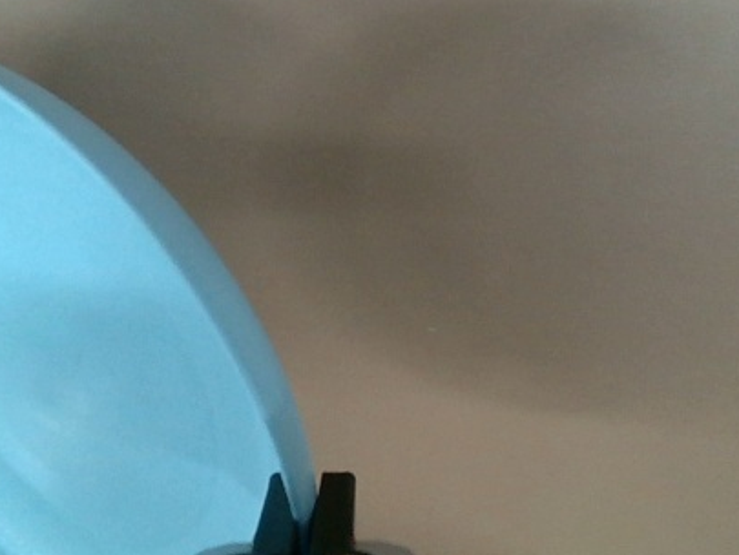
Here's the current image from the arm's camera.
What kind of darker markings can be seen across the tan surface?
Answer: The tan surface has soft, blurry shadows across it.
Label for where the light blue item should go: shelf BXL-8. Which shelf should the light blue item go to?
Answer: It should go to shelf BXL-8.
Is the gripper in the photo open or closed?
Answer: The gripper is closed on the rim of the light blue object.
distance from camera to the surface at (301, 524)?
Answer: 15 centimeters
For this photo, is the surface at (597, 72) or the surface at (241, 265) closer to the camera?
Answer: The surface at (597, 72)
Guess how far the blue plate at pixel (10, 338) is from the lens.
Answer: 19 centimeters
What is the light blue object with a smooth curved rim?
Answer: A plate or shallow bowl
